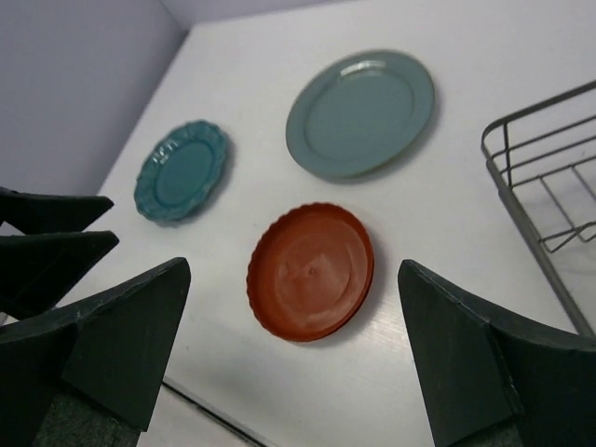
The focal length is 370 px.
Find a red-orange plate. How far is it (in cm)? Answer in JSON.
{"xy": [311, 265], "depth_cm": 46.8}
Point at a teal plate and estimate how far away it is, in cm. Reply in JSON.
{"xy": [358, 114], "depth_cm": 53.1}
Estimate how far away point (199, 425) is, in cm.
43.7
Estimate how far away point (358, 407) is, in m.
0.378
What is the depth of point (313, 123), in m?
0.561
